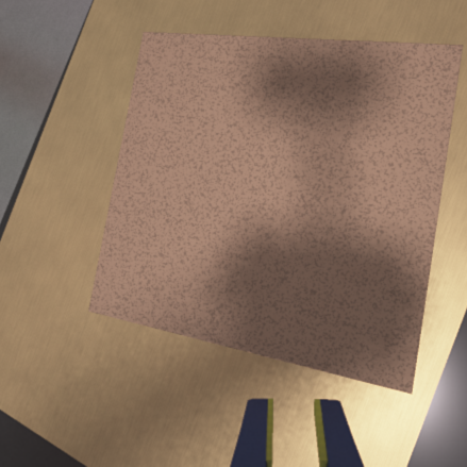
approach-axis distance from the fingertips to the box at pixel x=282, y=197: 12cm
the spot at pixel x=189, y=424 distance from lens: 23cm
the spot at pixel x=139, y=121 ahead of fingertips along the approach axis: 16cm
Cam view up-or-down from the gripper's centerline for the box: Up
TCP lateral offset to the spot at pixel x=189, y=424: 6cm to the left
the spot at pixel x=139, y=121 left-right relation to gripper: Left
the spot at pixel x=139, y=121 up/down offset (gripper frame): 7cm up
